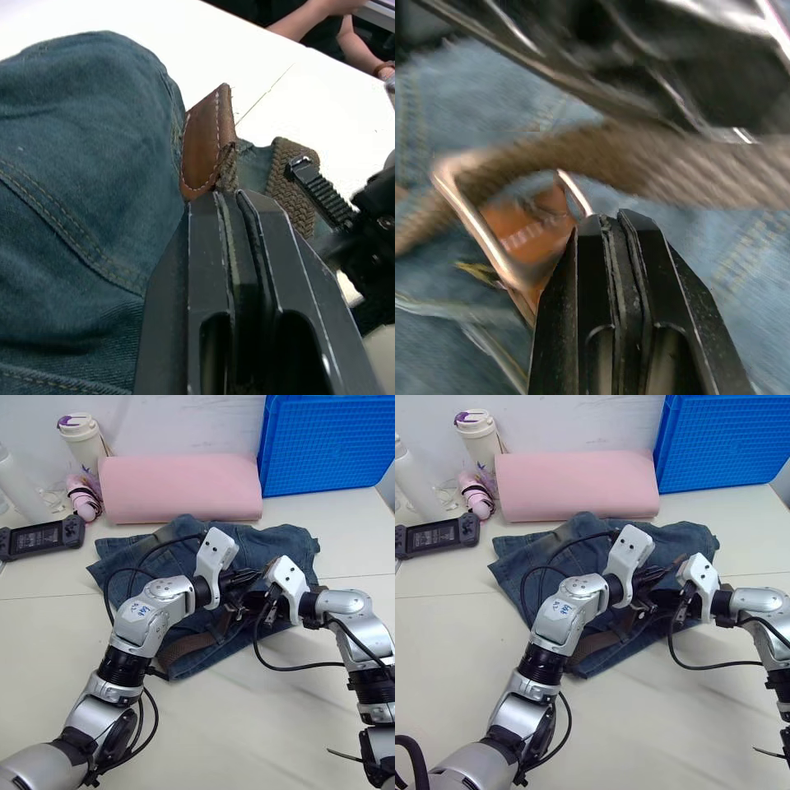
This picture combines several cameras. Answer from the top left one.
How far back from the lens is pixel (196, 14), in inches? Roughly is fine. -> Its depth is about 22 in.
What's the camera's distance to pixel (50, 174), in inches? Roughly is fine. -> 6 in, roughly.
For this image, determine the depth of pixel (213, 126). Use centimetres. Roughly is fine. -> I'd say 11 cm.
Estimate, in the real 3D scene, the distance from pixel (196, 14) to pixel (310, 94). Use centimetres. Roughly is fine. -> About 25 cm.
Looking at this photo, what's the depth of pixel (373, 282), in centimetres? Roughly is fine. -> Roughly 13 cm.
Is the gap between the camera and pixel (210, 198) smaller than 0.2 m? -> yep
